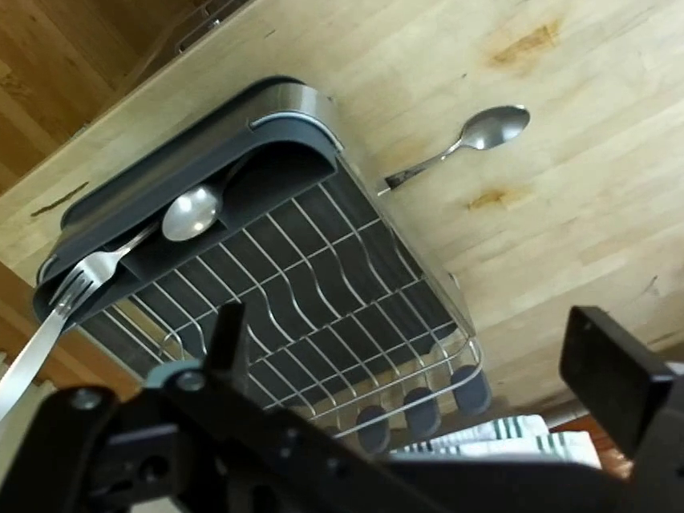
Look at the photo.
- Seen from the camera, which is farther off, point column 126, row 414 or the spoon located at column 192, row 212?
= spoon located at column 192, row 212
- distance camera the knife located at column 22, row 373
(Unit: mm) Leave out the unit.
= 489
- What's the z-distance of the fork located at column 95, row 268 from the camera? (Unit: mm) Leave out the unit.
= 466
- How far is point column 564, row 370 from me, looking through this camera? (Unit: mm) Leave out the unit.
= 164
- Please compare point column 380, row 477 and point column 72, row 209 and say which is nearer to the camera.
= point column 380, row 477
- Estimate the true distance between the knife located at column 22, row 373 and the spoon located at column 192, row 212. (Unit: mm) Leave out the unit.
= 215
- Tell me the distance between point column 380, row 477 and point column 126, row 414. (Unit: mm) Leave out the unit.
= 53
